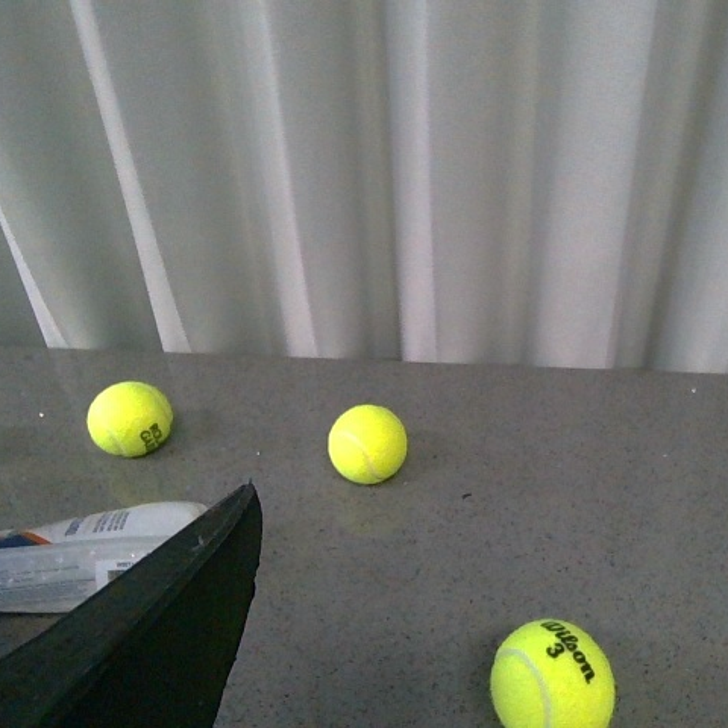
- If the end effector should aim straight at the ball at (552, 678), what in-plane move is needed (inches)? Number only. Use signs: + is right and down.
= 1.6, 8.6
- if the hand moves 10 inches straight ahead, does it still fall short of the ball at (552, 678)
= no
